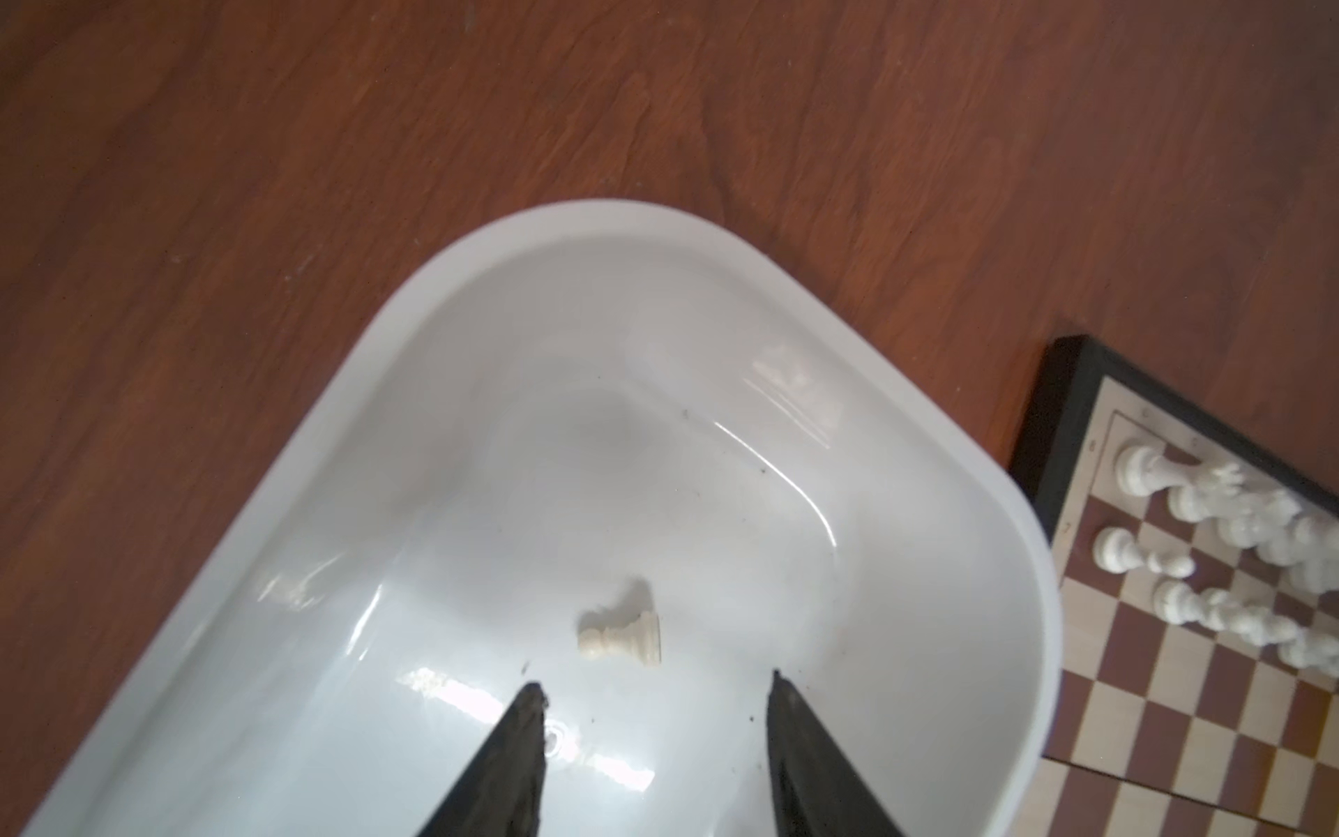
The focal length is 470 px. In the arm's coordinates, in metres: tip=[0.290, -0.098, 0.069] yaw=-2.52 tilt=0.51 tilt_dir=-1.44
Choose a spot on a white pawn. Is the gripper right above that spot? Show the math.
White pawn: at (619, 639)
Where the gripper would land: (607, 606)
Error right in the picture ≈ 0.005 m
Error up in the picture ≈ -0.011 m
Picture right, in the arm's axes = (cos(yaw), sin(yaw)) = (cos(-2.52), sin(-2.52)) = (-0.813, -0.582)
Picture up, in the arm's axes = (-sin(yaw), cos(yaw)) = (0.582, -0.813)
Move = error right × picture right + error up × picture up = 0.005 × (-0.813, -0.582) + (-0.011) × (0.582, -0.813) = (-0.010, 0.006) m
New position = tip + move = (0.290, -0.098) + (-0.010, 0.006) = (0.280, -0.092) m
Distance to move = √((-0.010)² + 0.006²) = 0.012 m
Lined up (within 0.02 m)? 0.012 < 0.02, so yes
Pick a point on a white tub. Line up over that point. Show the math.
White tub: at (724, 239)
Where the gripper would land: (607, 606)
Error right in the picture ≈ 0.012 m
Error up in the picture ≈ 0.085 m
Picture right, in the arm's axes = (cos(yaw), sin(yaw)) = (cos(-2.52), sin(-2.52)) = (-0.813, -0.582)
Picture up, in the arm's axes = (-sin(yaw), cos(yaw)) = (0.582, -0.813)
Move = error right × picture right + error up × picture up = 0.012 × (-0.813, -0.582) + 0.085 × (0.582, -0.813) = (0.040, -0.076) m
New position = tip + move = (0.290, -0.098) + (0.040, -0.076) = (0.330, -0.174) m
Distance to move = √(0.040² + (-0.076)²) = 0.086 m
Lined up before the move (within 0.02 m)? 0.086 ≥ 0.02, so no
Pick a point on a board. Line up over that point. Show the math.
Board: at (1188, 713)
Where the gripper would land: (607, 606)
Error right in the picture ≈ 0.246 m
Error up in the picture ≈ -0.060 m
Picture right, in the arm's axes = (cos(yaw), sin(yaw)) = (cos(-2.52), sin(-2.52)) = (-0.813, -0.582)
Picture up, in the arm's axes = (-sin(yaw), cos(yaw)) = (0.582, -0.813)
Move = error right × picture right + error up × picture up = 0.246 × (-0.813, -0.582) + (-0.060) × (0.582, -0.813) = (-0.235, -0.094) m
New position = tip + move = (0.290, -0.098) + (-0.235, -0.094) = (0.055, -0.192) m
Distance to move = √((-0.235)² + (-0.094)²) = 0.253 m
Lined up before the move (within 0.02 m)? 0.253 ≥ 0.02, so no
